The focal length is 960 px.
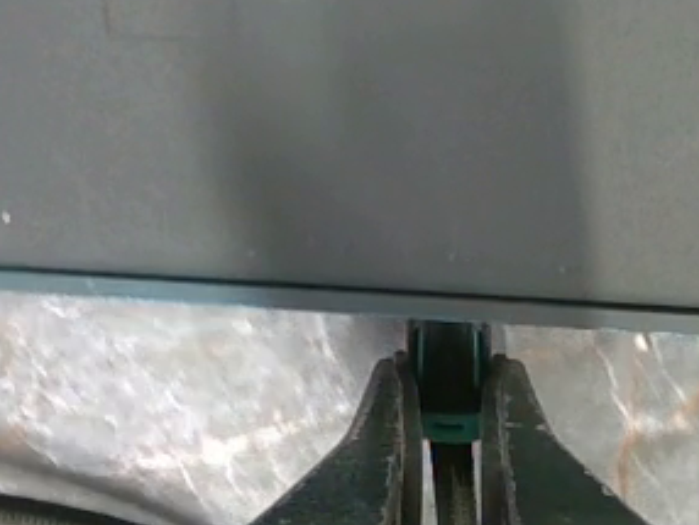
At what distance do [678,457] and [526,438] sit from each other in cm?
6.3

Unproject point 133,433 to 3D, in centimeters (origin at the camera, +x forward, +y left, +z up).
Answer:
(17.2, 3.7, -3.0)

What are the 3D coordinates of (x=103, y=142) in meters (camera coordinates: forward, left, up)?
(0.123, 0.030, 0.015)

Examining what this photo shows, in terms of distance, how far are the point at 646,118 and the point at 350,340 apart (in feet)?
0.212

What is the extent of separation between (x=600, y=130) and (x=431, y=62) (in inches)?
0.87

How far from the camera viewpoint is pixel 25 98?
12.3 cm

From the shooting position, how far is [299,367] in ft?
0.528

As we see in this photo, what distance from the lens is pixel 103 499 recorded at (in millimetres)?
179

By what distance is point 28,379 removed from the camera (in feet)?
0.563

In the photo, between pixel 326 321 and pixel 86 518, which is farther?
pixel 86 518

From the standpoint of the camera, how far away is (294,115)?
4.68 inches

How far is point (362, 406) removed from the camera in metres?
0.121

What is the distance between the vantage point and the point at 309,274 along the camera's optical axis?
0.409 feet

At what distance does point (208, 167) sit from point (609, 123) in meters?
0.050

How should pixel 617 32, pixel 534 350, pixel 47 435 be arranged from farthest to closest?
pixel 47 435, pixel 534 350, pixel 617 32

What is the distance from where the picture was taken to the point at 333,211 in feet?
0.400

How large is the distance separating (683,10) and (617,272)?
33 mm

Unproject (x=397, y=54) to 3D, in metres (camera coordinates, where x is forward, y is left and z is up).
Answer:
(0.115, -0.006, 0.025)

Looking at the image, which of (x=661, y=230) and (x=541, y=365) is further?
(x=541, y=365)

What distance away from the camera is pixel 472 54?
11.4 cm

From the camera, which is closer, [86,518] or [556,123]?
[556,123]

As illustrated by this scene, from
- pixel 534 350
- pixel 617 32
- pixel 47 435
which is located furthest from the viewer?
pixel 47 435

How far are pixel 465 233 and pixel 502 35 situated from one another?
0.025 meters
